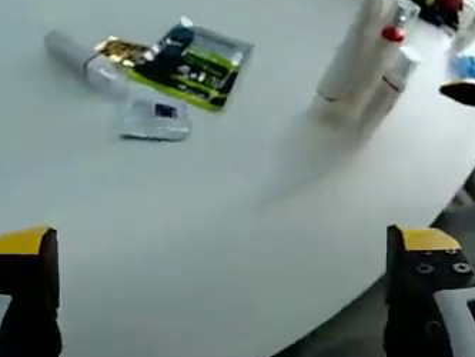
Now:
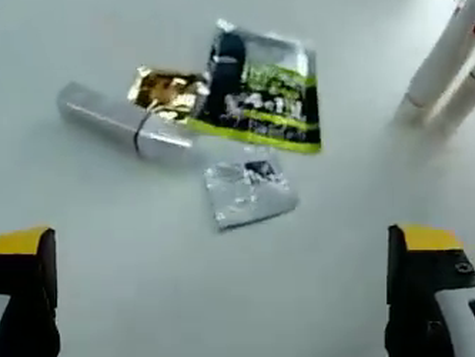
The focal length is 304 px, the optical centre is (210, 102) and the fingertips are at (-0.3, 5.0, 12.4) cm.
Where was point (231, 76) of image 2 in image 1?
[174, 53]
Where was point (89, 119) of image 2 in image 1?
[60, 51]
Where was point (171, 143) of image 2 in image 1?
[106, 76]
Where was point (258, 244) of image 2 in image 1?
[144, 154]
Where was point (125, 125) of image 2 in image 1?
[80, 58]
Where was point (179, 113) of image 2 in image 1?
[124, 65]
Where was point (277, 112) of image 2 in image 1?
[198, 80]
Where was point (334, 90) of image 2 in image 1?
[256, 78]
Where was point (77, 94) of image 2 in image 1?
[55, 36]
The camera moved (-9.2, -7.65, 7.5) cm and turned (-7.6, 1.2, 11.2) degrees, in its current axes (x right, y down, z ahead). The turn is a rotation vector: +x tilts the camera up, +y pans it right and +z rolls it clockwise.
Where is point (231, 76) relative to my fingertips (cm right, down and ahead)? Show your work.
In image 1: (174, 53)
Lens distortion: small
With the camera's turn undone = (174, 53) rotated by (7.6, -1.2, -11.2) degrees = (153, 19)
Disparity in x = 153 - 231 = -78 px
Pixels from centre = 153 - 210 = -57 px
Depth = (focal length × move right - pixels from centre × move ahead) / disparity = (304 × (-9.2) - (-57) × 7.5) / (-78) = (-2796.8 - (-427.5)) / (-78) = -2369.3 / (-78) = 30.4 cm
Right of the camera = (x - centre x) × depth / focal length = (231 - 210) × 30.4 / 304 = 2.1 cm
Down from the camera = (y - centre y) × depth / focal length = (76 - 102) × 30.4 / 304 = -2.6 cm
From the fingertips = (right, down, depth) - fingertips = (2.1, -2.6, 30.4) - (-0.3, 5.0, 12.4) = (2.4, -7.6, 18.0) cm
Between the fingers? no
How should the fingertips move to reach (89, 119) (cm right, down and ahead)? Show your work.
In image 1: (60, 51)
Lens distortion: large, but it mostly cancels out here
With the camera's turn undone = (60, 51) rotated by (7.6, -1.2, -11.2) degrees = (37, 40)
Disparity in y = 40 - 119 = -79 px
Pixels from centre = 40 - 102 = -62 px
Depth = (focal length × move down - pixels from centre × move ahead) / disparity = (304 × (-7.65) - (-62) × 7.5) / (-79) = (-2325.6 - (-465)) / (-79) = -1860.6 / (-79) = 23.6 cm
Right of the camera ≈ -10.0 cm
Down from the camera ≈ 1.4 cm
From the fingertips = (right, down, depth) - fingertips = (-10.0, 1.4, 23.6) - (-0.3, 5.0, 12.4) = (-9.7, -3.6, 11.2) cm
Between the fingers? no
